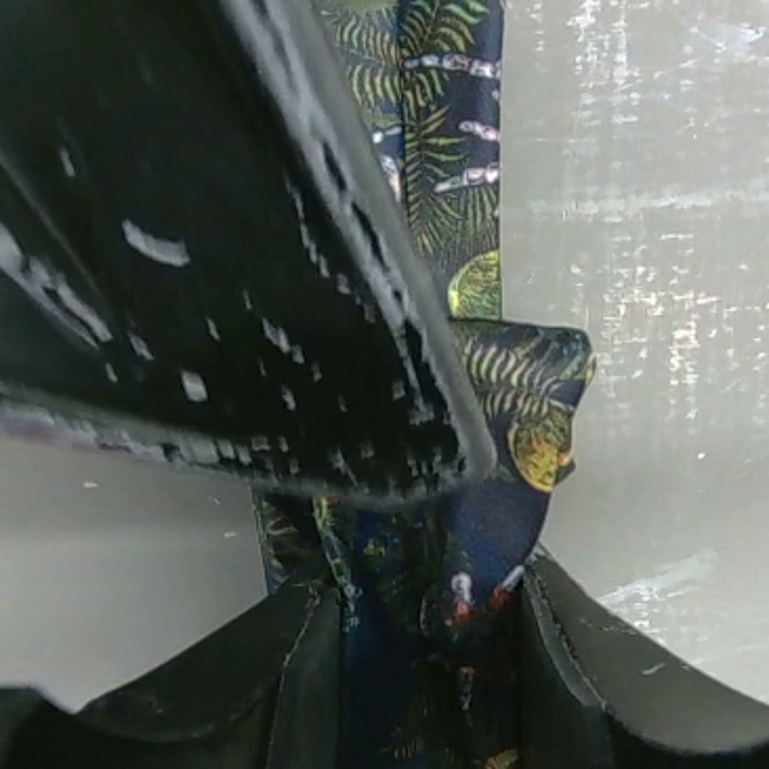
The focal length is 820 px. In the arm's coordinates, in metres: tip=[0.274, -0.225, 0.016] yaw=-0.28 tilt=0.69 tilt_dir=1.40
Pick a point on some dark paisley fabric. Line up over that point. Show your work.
Dark paisley fabric: pixel (412, 9)
Going straight down, the gripper lands at: (432, 552)
Offset right in the picture: about -0.002 m
Offset up in the picture: about 0.090 m
Picture right, in the arm's axes = (cos(yaw), sin(yaw)) = (cos(-0.28), sin(-0.28)) = (0.961, -0.276)
Picture up, in the arm's axes = (-sin(yaw), cos(yaw)) = (0.276, 0.961)
Move = offset right * picture right + offset up * picture up = -0.002 * (0.961, -0.276) + 0.090 * (0.276, 0.961) = (0.023, 0.087) m
New position = tip + move = (0.274, -0.225) + (0.023, 0.087) = (0.297, -0.138) m
Distance to move = sqrt(0.023^2 + 0.087^2) = 0.090 m
Already lined up (within 0.02 m)? 0.090 >= 0.02, so no
